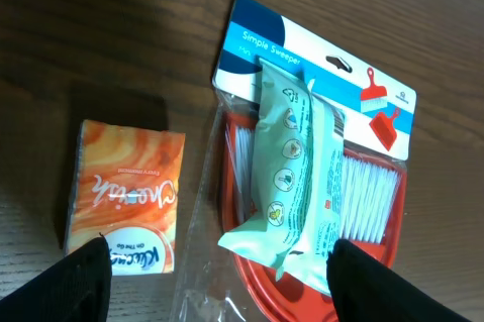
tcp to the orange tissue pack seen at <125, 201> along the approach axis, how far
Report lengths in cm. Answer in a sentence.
Depth-wise, along the approach, the orange tissue pack seen at <125, 201> lies in front of the fingers by 5.8 cm.
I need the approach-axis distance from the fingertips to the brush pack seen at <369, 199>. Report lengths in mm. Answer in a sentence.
Only counting the approach direction, the brush pack seen at <369, 199> is forward of the fingertip plane by 138 mm.
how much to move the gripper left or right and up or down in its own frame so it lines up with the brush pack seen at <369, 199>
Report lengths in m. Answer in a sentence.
In the gripper's own frame, pointing the fingers straight at the brush pack seen at <369, 199> calls for a shift of 0.117 m right and 0.081 m down.
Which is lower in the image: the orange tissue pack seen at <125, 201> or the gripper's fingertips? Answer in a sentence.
The gripper's fingertips are lower in the image.
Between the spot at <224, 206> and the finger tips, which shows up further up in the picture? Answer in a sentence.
In the picture, the spot at <224, 206> appears further up.
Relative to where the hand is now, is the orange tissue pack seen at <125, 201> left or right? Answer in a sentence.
To reach the orange tissue pack seen at <125, 201>, the hand has to go left.
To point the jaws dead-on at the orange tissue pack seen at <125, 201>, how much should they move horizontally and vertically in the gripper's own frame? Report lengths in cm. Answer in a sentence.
The in-plane displacement from the gripper axis to the orange tissue pack seen at <125, 201> amounts to 4.5 cm left and 2.4 cm down.
